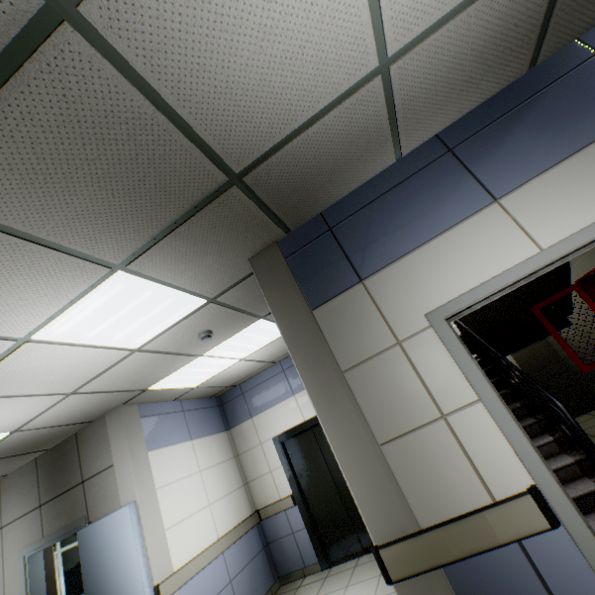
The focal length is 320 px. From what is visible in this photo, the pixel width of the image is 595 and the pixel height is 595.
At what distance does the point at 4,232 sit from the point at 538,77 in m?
3.34

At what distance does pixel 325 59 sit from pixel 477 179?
1.30 m

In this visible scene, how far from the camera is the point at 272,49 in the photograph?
4.50ft

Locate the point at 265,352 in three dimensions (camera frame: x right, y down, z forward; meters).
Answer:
(-0.53, 0.92, 5.27)

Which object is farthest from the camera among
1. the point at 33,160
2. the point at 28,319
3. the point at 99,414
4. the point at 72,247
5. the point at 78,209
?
the point at 99,414

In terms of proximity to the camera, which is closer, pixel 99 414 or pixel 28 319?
pixel 28 319

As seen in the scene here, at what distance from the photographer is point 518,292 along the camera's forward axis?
4718mm

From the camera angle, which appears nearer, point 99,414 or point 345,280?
point 345,280

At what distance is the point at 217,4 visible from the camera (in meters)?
1.16

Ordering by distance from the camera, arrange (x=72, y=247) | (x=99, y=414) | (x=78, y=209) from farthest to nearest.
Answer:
(x=99, y=414), (x=72, y=247), (x=78, y=209)

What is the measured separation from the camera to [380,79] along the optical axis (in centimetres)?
173

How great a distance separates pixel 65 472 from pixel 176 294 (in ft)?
13.0

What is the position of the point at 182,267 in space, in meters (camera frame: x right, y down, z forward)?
(-0.87, -0.23, 2.40)

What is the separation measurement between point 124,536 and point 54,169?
424cm

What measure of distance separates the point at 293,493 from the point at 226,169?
5.54 metres

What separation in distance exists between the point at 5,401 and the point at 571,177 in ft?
16.0

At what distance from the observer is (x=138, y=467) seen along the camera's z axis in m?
4.20

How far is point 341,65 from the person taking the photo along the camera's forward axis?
61.6 inches

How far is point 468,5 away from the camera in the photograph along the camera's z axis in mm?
1591

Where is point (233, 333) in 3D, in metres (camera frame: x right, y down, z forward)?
(-0.80, 0.44, 3.94)

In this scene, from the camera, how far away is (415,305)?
211 centimetres

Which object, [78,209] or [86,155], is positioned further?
[78,209]

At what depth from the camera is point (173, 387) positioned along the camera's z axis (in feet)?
15.7
